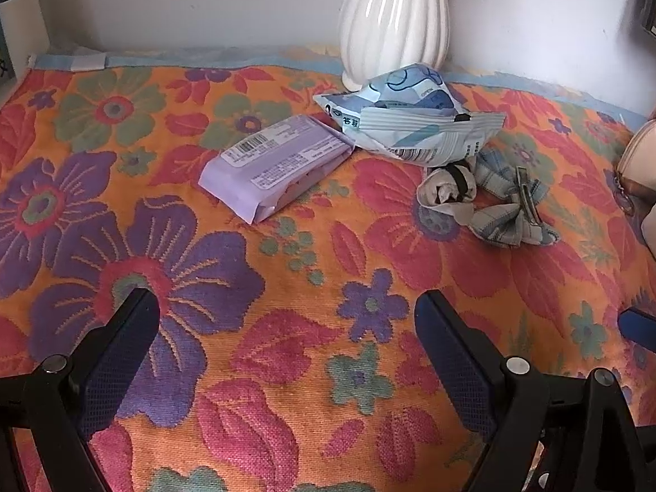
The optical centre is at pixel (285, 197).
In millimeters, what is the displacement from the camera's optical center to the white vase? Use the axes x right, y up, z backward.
[79, 123, -212]

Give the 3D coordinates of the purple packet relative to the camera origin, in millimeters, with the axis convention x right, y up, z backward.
[-10, 12, -173]

